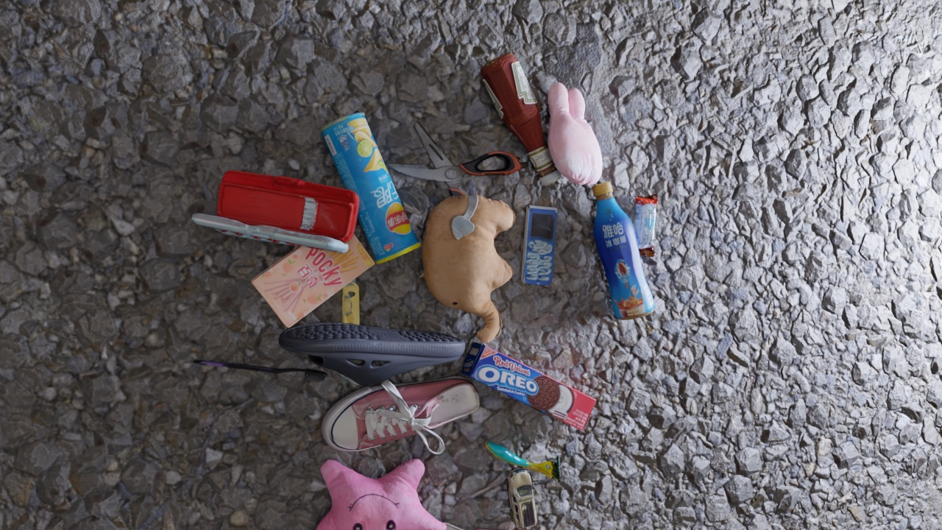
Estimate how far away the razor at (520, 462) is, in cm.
106.3
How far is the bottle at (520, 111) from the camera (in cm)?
103.9
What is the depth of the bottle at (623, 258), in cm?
107.2
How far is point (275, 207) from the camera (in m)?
0.87
